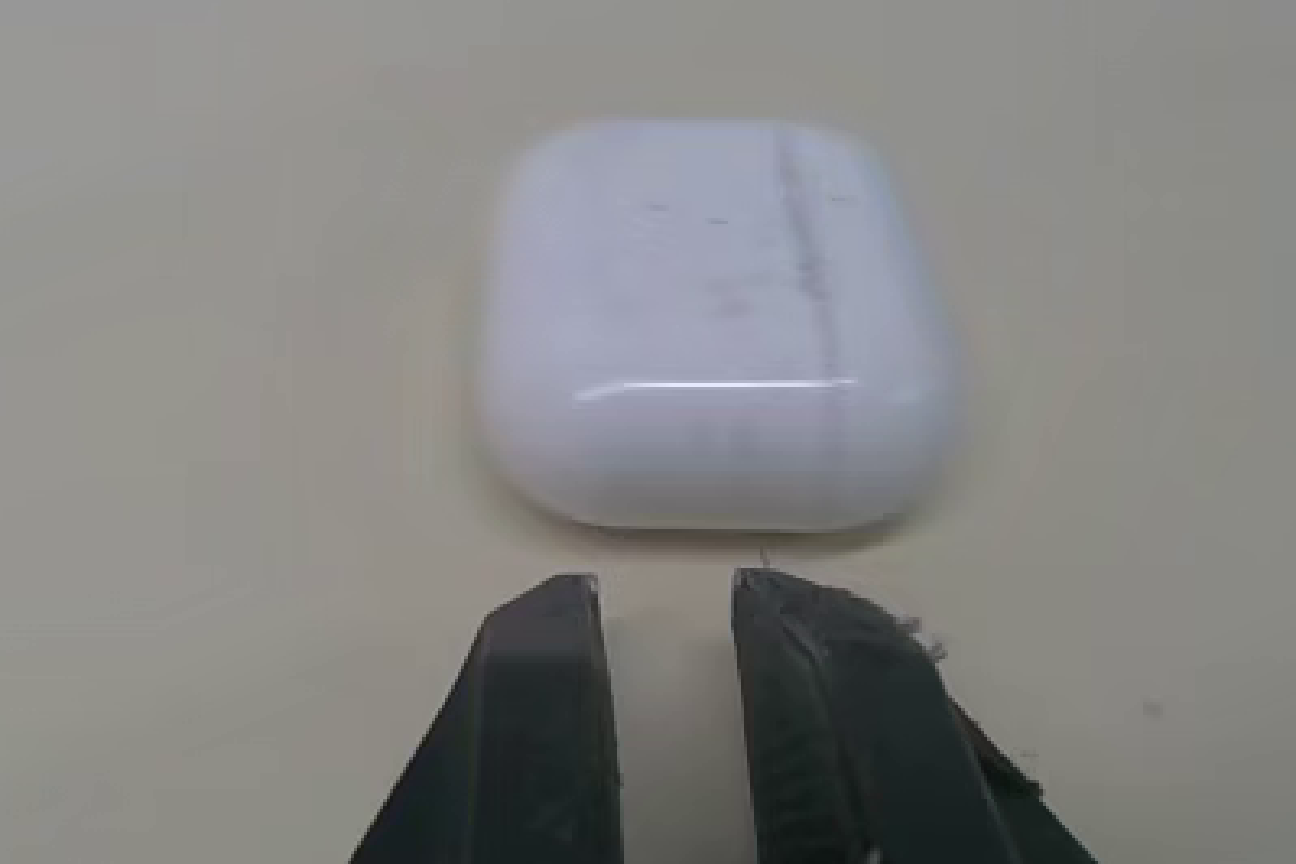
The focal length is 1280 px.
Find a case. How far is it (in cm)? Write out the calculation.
Position in the image: (719, 319)
Opposite edges: (482, 324), (950, 324)
Size in pixels = 950 - 482 = 468 px
Physical size ~ 4.1 cm
Depth = focal length * physical size / size in pixels = 1280 * 4.1 / 468 = 11.2 cm
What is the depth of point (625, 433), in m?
0.10
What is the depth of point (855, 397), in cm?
10.4
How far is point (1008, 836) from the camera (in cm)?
6.6
